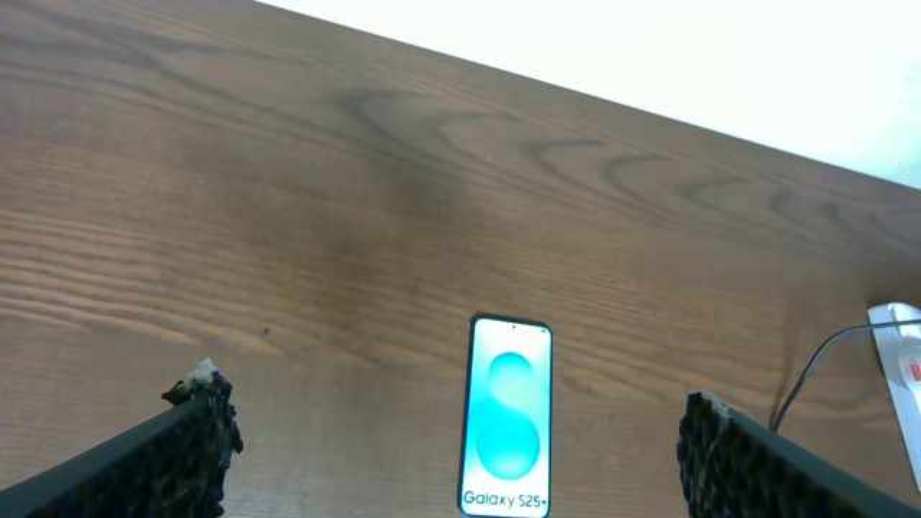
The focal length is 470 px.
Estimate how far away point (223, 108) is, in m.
0.427
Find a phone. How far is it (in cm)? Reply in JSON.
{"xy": [504, 484], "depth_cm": 37.5}
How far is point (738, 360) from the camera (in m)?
0.486
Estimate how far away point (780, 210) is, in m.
0.588
